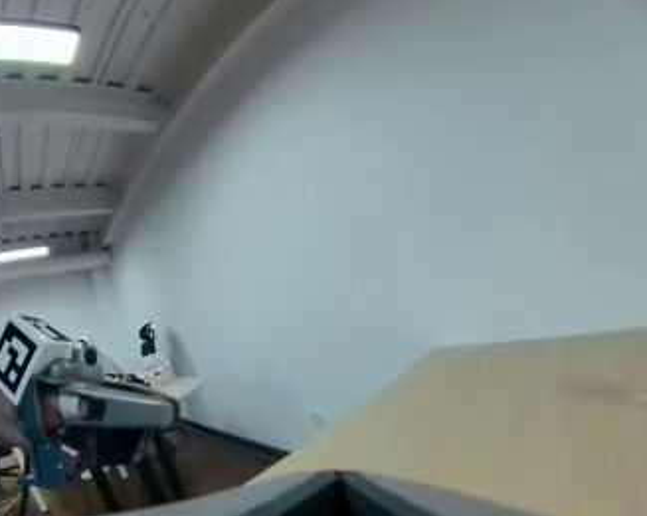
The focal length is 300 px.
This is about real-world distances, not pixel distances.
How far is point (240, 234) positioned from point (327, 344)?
790mm

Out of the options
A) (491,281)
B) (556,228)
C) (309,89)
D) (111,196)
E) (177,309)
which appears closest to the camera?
(556,228)

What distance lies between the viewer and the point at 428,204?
1.00m

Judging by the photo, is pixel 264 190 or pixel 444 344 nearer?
pixel 444 344

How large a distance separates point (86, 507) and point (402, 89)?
281.5cm

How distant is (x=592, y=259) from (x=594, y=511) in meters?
0.75

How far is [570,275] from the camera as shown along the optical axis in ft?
2.35

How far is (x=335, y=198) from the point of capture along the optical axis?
1.24 metres

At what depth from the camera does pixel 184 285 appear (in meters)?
2.15

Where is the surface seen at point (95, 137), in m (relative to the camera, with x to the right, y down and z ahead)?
(-1.921, -1.131, 2.265)

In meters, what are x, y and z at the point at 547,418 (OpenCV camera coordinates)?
(0.363, 0.237, 0.359)

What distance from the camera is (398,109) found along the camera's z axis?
1048mm

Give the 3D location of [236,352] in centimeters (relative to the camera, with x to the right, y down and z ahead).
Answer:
(-55.6, 57.9, 177.4)

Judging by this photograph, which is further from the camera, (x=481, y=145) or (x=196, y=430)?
(x=196, y=430)

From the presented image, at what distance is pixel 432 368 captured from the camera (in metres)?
0.76

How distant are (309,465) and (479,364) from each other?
1.740ft

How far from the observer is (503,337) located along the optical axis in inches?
32.97

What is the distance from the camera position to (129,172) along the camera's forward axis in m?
2.65

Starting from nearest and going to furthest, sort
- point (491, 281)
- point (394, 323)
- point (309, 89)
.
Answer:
point (491, 281), point (394, 323), point (309, 89)

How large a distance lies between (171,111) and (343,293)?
186.2cm

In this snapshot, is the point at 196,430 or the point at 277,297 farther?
the point at 196,430

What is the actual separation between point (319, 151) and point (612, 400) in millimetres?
1259

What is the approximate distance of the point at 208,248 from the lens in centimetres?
187.8
